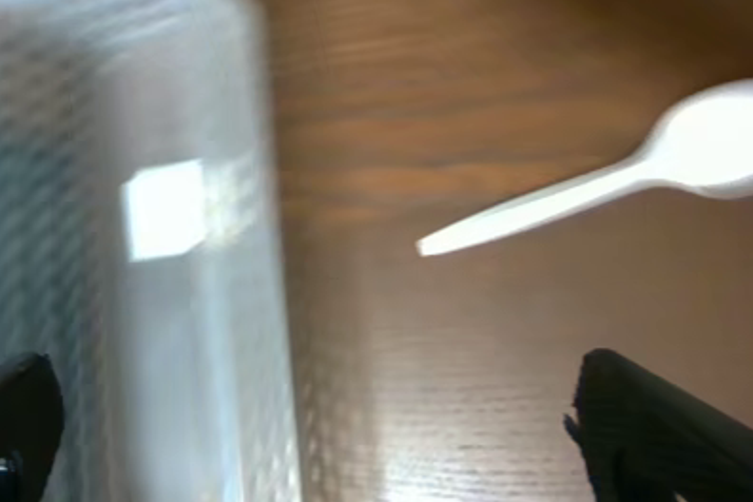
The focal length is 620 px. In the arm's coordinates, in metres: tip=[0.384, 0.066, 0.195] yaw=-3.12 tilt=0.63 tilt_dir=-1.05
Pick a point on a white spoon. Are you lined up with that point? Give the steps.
White spoon: pixel (750, 132)
Spot straight below the gripper: (454, 300)
Error right in the picture ~ 0.121 m
Error up in the picture ~ 0.071 m
Picture right, in the arm's axes = (cos(yaw), sin(yaw)) = (cos(-3.12), sin(-3.12)) = (-1.000, -0.022)
Picture up, in the arm's axes = (-sin(yaw), cos(yaw)) = (0.022, -1.000)
Move = error right * picture right + error up * picture up = 0.121 * (-1.000, -0.022) + 0.071 * (0.022, -1.000) = (-0.119, -0.074) m
Target = tip + move = (0.384, 0.066) + (-0.119, -0.074) = (0.265, -0.008) m
Length of the move = sqrt((-0.119)**2 + (-0.074)**2) = 0.140 m
Lined up (within 0.02 m)? 0.140 >= 0.02, so no
